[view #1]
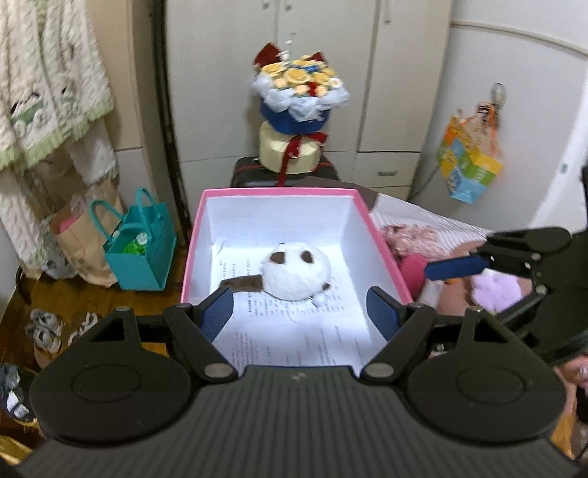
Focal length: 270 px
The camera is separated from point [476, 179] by 74 centimeters.
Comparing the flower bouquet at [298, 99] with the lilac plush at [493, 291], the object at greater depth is the flower bouquet.
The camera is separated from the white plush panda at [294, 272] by 31 centimeters.
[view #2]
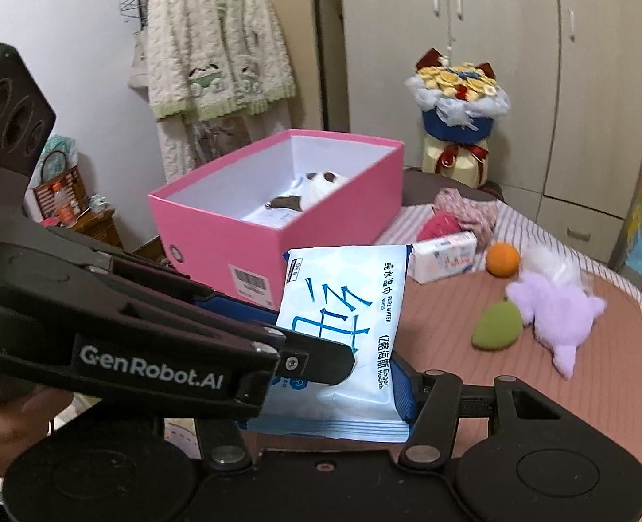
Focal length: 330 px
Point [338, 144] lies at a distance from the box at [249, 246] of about 29 centimeters.
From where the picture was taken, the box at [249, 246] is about 28 centimeters away.
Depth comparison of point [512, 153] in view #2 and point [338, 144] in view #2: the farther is point [512, 153] in view #2.
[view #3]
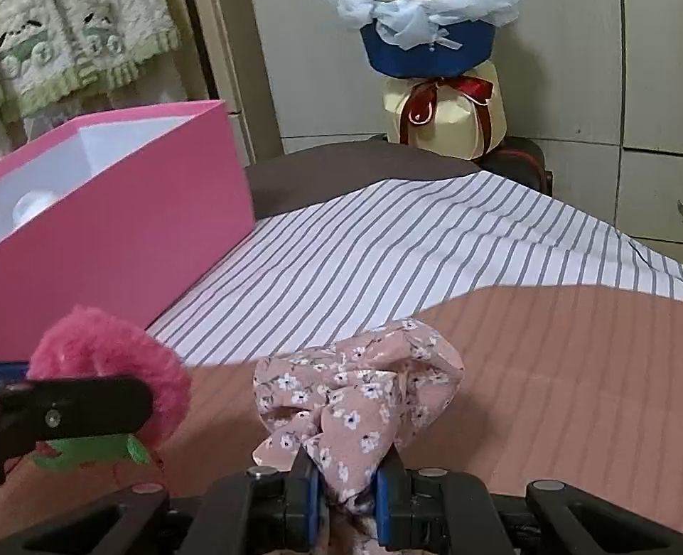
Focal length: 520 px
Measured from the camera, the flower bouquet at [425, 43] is 67 centimeters away.
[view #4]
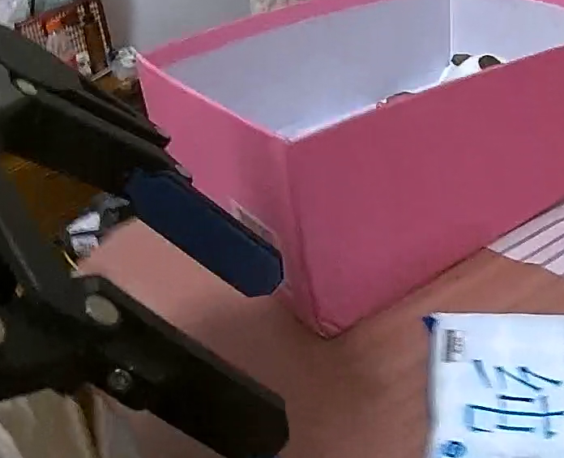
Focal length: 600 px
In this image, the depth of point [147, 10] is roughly 156 centimeters.
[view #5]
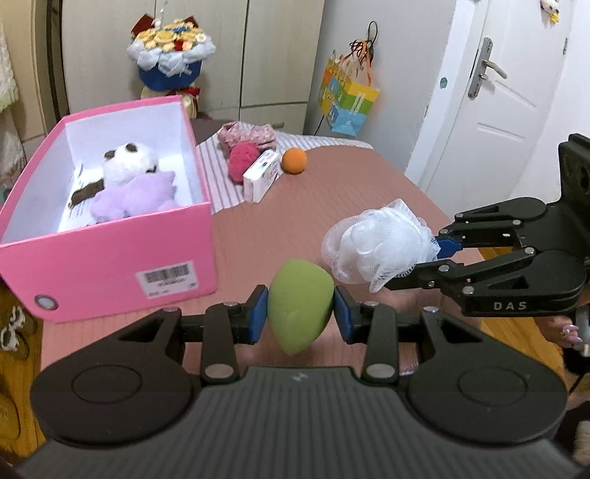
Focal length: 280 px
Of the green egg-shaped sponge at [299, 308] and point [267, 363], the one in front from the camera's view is the green egg-shaped sponge at [299, 308].
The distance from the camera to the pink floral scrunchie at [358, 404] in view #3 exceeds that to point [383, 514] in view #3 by 3 centimeters.
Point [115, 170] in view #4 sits 19 centimeters from the camera.
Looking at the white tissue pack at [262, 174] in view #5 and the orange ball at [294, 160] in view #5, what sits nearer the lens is the white tissue pack.
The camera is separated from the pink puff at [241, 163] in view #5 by 37 centimeters.
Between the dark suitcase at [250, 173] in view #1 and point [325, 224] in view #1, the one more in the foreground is point [325, 224] in view #1.
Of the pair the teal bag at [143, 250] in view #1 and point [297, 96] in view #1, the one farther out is the teal bag at [143, 250] in view #1.
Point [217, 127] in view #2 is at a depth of 146 centimeters.
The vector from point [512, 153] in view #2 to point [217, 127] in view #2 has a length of 128 centimeters.
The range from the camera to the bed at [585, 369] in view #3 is 25 centimeters.
